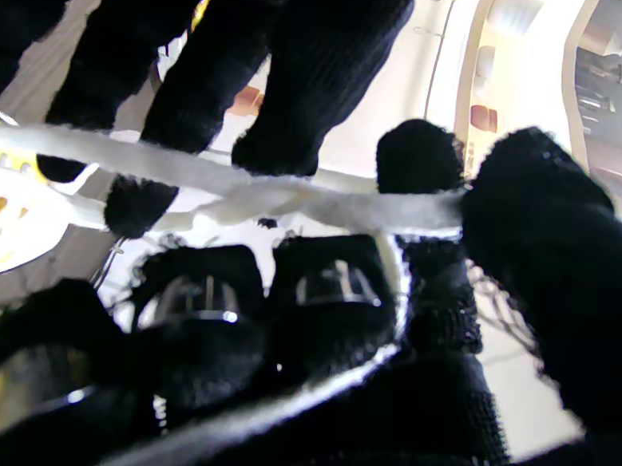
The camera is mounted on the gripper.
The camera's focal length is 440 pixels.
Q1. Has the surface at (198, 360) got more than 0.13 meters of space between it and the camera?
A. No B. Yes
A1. A

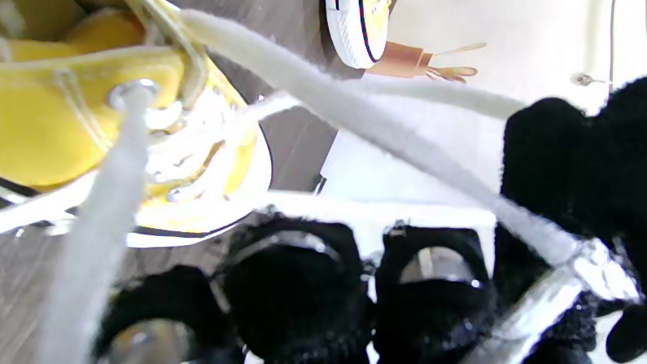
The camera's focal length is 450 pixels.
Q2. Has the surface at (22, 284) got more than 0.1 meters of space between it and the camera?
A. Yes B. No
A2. A

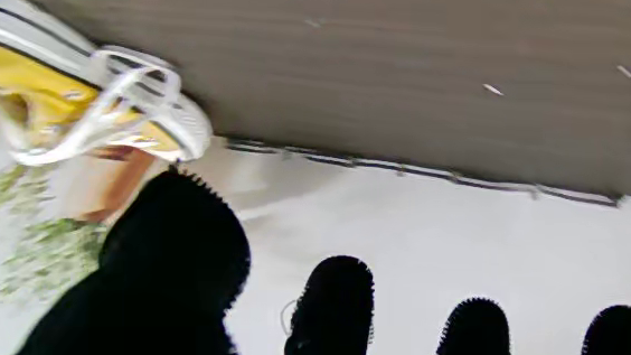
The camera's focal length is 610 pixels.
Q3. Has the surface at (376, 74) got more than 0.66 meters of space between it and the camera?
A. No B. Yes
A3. A

